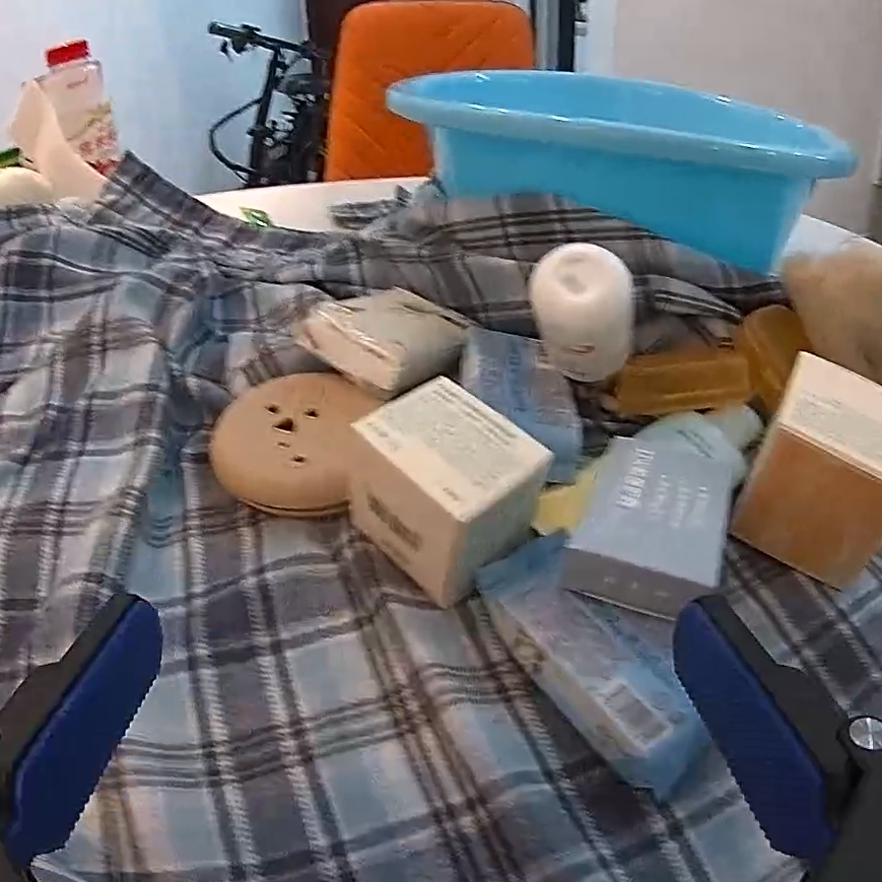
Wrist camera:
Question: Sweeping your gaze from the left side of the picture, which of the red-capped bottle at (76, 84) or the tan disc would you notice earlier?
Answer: the red-capped bottle

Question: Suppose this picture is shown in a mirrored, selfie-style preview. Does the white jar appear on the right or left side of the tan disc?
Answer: left

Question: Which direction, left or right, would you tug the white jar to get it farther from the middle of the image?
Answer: right

